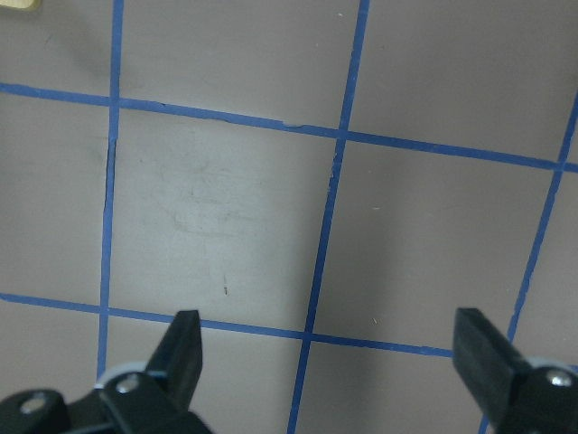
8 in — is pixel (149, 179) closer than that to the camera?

no

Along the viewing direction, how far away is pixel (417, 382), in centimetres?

It's about 51.5 cm away.

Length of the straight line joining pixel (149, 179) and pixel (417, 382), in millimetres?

Best guess: 395 mm.

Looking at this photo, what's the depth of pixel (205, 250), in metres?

Roughly 0.473 m from the viewpoint.

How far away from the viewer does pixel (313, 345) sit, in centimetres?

About 50.2 cm from the camera.

